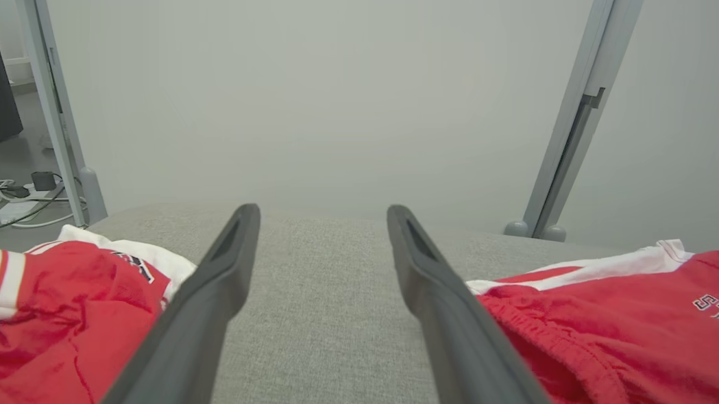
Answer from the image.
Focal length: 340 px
Operator: need distance the surface at 185,141 to the surface at 42,40
Robot: 15.5 inches
Operator: Please report the distance between the lens and the surface at 125,87.
Robot: 25.2 inches
Operator: Tell me how far into the scene the surface at 176,26 sits, measured from the camera.
Robot: 22.7 inches
Operator: Tell me how far into the scene the surface at 258,75 sits, measured from the camera.
Robot: 23.9 inches
Operator: Roughly how far is the surface at 125,87 from the surface at 102,353 in the actual scene?
Robot: 26.6 inches
Operator: Compute the depth of the surface at 42,40 in camera coordinates.
Robot: 25.4 inches
Operator: Order the surface at 102,353 and the surface at 338,137 by distance to the camera: which is closest?
Robot: the surface at 102,353
Operator: Depth estimate for the surface at 185,141, please.
Robot: 26.8 inches
